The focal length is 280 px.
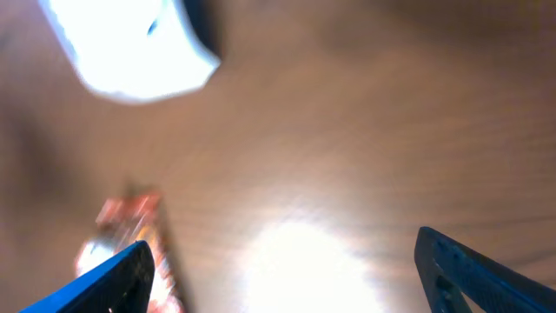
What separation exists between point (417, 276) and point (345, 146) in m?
0.15

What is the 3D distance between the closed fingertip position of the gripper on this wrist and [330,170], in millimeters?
152

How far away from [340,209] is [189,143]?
0.15 m

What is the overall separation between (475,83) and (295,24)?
141 millimetres

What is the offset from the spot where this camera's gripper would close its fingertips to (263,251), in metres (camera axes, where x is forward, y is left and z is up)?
(0.170, 0.011, -0.056)

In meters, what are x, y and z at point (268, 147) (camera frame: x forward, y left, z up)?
(0.249, 0.007, 0.007)

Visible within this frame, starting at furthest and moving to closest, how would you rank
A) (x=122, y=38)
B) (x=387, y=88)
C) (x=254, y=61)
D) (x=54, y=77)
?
1. (x=54, y=77)
2. (x=254, y=61)
3. (x=387, y=88)
4. (x=122, y=38)

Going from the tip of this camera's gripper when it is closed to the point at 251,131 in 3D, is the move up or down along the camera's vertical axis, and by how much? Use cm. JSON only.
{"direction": "up", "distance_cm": 5.6}

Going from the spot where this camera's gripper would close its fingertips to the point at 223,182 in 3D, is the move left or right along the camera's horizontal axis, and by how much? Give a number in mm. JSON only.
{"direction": "left", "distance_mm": 49}

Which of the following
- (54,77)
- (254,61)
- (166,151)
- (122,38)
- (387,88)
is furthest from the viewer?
(54,77)

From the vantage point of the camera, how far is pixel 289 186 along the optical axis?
0.817 feet

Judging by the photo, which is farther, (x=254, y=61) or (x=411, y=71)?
(x=254, y=61)

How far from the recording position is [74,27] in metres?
0.20

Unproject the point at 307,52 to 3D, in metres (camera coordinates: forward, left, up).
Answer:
(0.229, -0.026, 0.083)

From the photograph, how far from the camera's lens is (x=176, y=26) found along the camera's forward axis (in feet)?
0.61

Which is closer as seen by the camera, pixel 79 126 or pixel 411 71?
pixel 411 71

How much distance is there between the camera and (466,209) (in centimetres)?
21.4

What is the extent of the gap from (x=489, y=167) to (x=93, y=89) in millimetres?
365

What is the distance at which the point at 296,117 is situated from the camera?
239 mm

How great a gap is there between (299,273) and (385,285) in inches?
2.94

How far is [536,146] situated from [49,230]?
0.49 m

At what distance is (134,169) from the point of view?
0.953 ft

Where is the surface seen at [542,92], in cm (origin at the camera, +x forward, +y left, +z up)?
(19.1, -18.3, 4.3)

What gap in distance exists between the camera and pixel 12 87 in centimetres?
31.9

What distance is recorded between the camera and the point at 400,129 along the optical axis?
0.22 metres

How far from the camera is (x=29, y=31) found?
300mm
